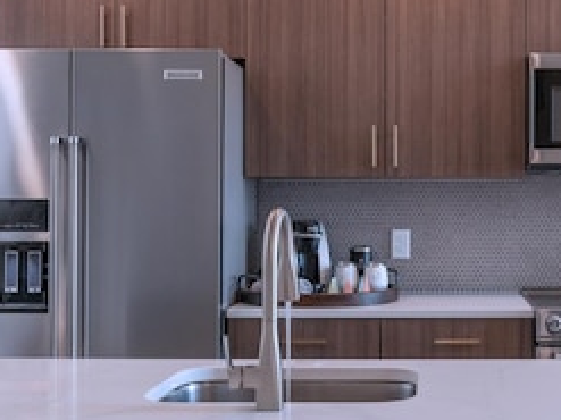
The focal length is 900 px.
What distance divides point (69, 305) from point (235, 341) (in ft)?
1.85

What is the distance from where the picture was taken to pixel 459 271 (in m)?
3.71

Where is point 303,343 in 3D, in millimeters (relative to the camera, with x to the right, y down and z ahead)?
(88, 470, 3251)

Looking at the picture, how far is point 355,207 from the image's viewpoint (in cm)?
378

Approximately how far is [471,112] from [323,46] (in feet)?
2.02

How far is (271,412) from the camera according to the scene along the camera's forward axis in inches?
66.5

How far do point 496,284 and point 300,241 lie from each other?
83 centimetres

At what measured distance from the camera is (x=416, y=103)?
133 inches

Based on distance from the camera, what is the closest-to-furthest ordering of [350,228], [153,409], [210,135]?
[153,409] → [210,135] → [350,228]

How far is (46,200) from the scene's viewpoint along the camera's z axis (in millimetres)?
3210

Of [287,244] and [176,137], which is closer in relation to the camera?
[287,244]

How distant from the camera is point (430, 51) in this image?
3.36 m

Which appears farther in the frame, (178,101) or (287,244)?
(178,101)

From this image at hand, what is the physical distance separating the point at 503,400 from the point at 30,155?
6.72 feet

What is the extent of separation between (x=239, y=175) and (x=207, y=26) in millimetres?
588

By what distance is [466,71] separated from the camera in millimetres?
3341

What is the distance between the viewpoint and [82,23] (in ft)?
11.7

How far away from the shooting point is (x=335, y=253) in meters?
3.80

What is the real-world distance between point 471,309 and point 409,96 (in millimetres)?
839

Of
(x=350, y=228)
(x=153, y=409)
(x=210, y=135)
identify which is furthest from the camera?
(x=350, y=228)

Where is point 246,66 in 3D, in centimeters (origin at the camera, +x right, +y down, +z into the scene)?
(-12, -55, 350)

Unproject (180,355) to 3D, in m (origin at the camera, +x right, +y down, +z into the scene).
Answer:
(-0.32, 0.48, 3.18)
